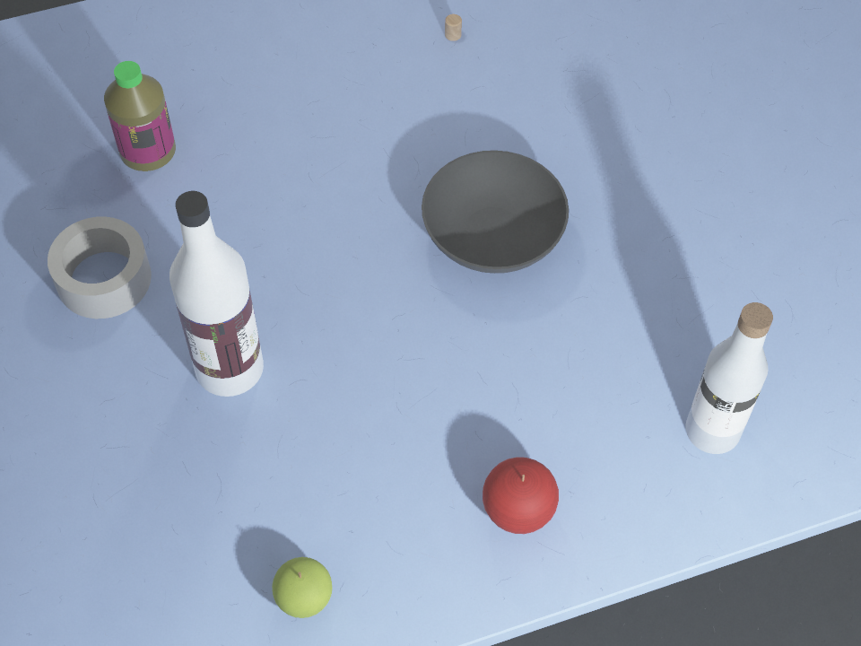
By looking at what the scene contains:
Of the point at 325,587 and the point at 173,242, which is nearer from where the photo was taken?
the point at 325,587

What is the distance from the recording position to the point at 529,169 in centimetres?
164.9

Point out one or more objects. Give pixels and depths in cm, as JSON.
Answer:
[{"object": "bowl", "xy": [495, 211], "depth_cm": 165.7}]

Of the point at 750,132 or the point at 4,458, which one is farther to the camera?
the point at 750,132

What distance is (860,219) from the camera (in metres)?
1.659

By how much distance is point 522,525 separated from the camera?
1399 millimetres

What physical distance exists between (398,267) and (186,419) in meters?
0.303

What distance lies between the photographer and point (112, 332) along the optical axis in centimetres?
156.9

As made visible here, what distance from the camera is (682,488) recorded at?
57.95 inches

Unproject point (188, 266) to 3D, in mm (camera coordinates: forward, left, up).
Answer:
(1347, 234, 55)

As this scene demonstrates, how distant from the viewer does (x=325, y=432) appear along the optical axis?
1.504 metres

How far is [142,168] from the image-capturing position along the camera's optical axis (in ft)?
5.530

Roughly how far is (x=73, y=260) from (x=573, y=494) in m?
0.631

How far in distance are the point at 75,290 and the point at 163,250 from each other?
128 mm

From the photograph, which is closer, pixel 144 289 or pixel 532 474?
pixel 532 474

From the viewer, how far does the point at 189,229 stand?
1.302 metres

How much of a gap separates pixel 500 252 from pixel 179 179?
1.313 ft

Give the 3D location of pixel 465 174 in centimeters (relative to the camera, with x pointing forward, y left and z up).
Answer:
(165.7, -4.2, 17.7)
